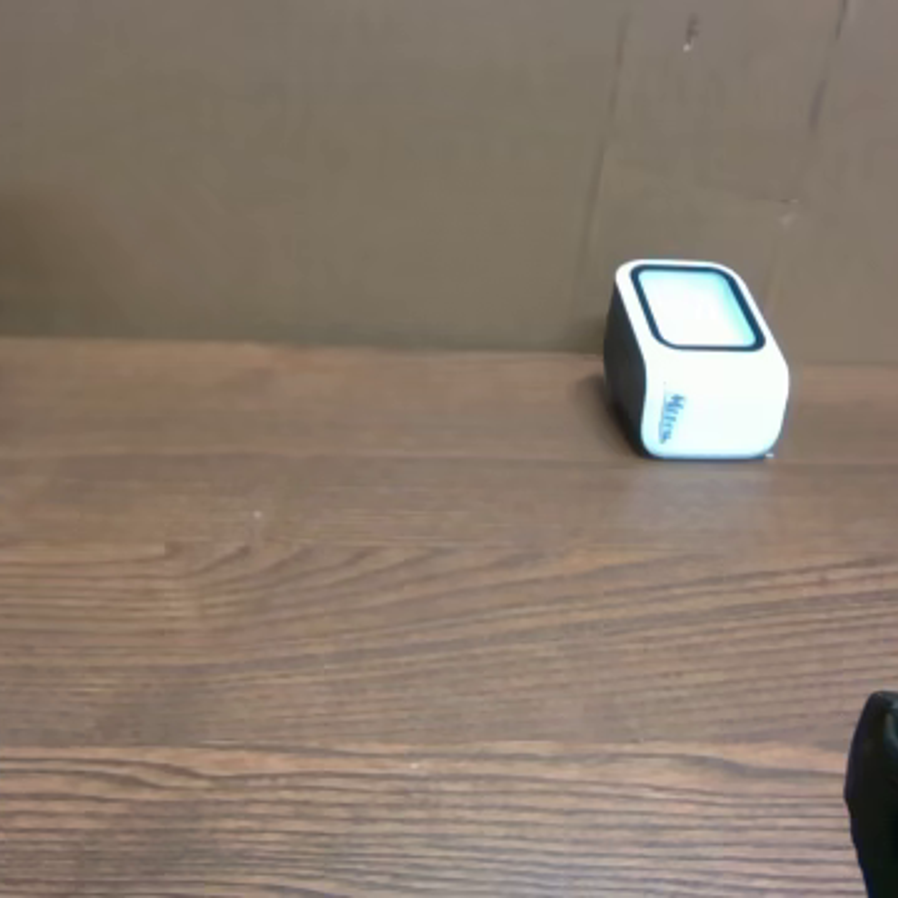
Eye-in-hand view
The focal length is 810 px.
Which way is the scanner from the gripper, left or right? Right.
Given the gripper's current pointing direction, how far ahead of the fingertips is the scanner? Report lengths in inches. 14.9 inches.
